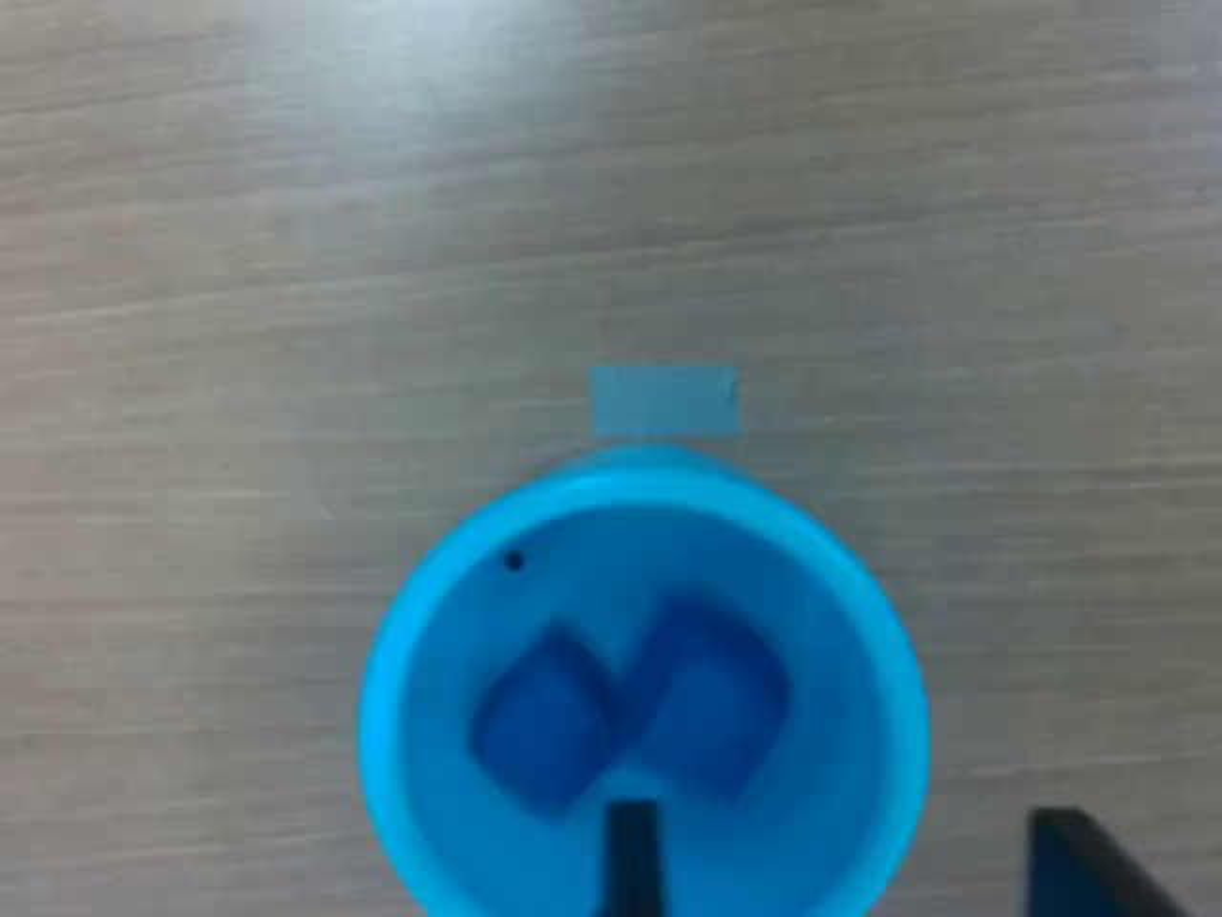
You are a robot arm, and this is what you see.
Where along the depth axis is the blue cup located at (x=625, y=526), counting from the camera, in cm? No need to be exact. 27
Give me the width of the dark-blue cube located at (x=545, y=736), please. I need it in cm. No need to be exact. 3
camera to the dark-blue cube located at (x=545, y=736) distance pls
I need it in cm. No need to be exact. 25
